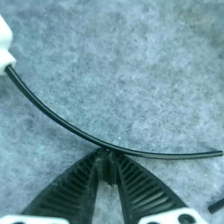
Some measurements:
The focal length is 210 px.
Q: I want the one farther from the camera, pixel x=32, y=158 or pixel x=68, y=202.
A: Pixel x=32, y=158
Q: Depth of pixel x=9, y=13 from the viewer?
A: Roughly 0.125 meters
Q: Is it more than 0.2 meters from the camera to pixel x=104, y=82? Yes or no?
A: No
Q: How far does pixel x=31, y=184 lie from the point of view of this shot?
A: Roughly 0.129 meters
Q: What's the range from the camera to pixel x=80, y=17?
A: Roughly 0.126 meters
Q: Compute the depth of pixel x=48, y=64 in camera coordinates.
A: Roughly 0.127 meters
